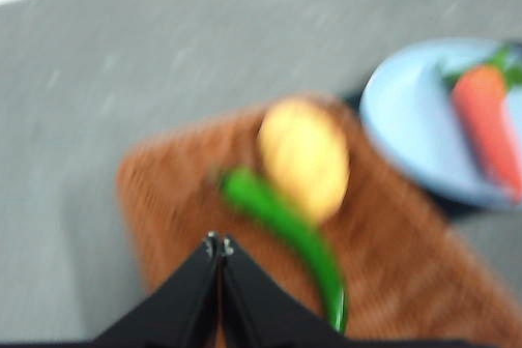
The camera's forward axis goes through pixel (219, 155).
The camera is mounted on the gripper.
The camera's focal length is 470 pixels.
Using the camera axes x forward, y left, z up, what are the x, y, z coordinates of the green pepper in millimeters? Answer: [364, -22, -28]
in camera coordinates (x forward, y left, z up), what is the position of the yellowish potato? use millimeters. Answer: [349, -62, 9]
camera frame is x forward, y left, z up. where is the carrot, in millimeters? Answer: [414, -228, 56]
